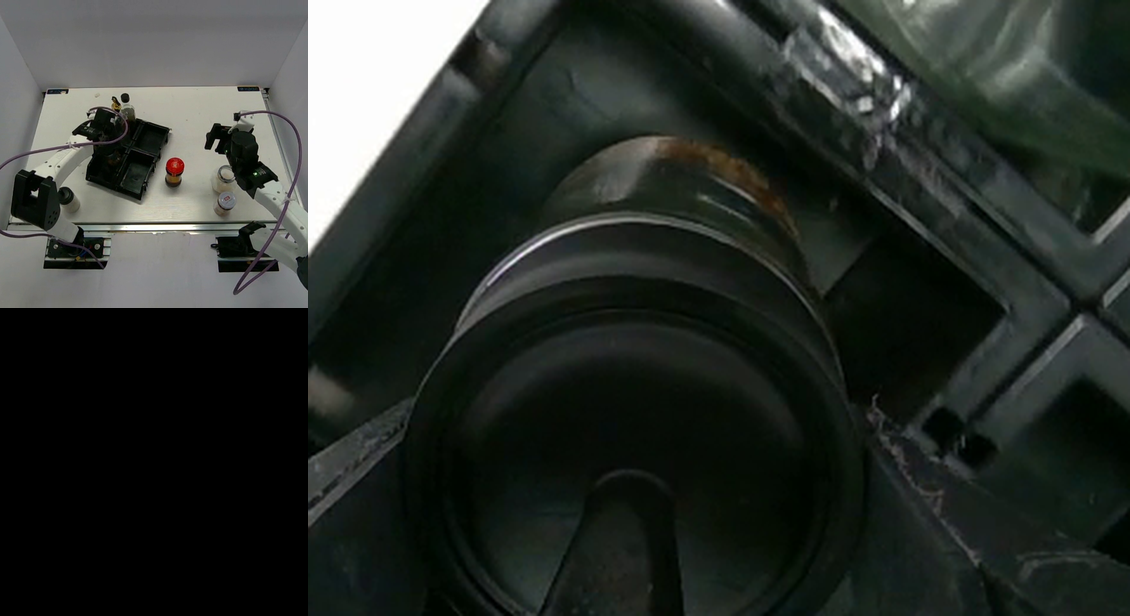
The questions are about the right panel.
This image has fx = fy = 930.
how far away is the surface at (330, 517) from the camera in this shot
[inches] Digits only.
3.8
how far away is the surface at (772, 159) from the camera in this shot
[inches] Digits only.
9.3
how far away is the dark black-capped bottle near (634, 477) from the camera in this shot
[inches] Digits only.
4.5
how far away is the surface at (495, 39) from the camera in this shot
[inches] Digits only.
6.2
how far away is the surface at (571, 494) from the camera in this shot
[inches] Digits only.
4.6
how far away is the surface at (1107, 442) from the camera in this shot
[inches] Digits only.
10.8
